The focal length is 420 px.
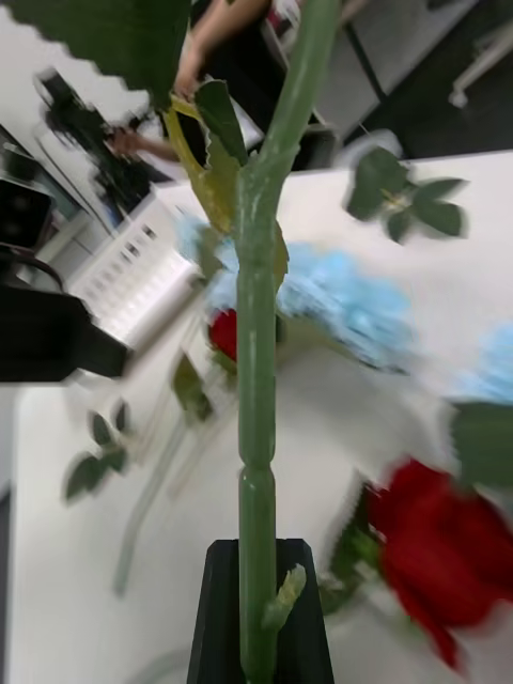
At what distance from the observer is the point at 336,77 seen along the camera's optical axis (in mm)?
2324

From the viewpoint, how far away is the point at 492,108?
1888 millimetres

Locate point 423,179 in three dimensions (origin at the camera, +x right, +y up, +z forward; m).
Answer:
(0.201, 0.192, 0.487)

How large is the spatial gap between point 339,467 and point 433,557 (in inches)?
5.27

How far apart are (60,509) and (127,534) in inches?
6.81

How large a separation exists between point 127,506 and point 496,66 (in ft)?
8.64

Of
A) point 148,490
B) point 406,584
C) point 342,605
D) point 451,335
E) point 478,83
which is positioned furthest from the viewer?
point 478,83

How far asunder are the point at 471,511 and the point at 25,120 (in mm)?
2296

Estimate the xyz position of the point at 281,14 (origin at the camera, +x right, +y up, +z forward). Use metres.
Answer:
(0.158, 1.699, 2.143)

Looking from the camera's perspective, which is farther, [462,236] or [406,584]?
[462,236]

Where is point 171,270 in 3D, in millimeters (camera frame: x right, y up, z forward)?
(-157, 144, 834)

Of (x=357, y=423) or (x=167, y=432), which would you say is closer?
(x=357, y=423)

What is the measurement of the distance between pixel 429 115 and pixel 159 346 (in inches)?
87.61

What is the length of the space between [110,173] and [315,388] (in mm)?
915

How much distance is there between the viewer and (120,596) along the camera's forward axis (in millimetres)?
375

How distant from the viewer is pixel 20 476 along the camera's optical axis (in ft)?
2.27

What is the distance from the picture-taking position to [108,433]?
1.895 ft

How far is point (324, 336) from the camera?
1.044ft

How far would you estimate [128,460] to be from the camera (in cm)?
51.0

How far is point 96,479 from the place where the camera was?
52.7cm

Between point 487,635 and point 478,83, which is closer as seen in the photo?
point 487,635

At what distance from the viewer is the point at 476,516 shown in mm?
185

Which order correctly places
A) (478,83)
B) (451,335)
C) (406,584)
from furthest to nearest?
(478,83), (451,335), (406,584)
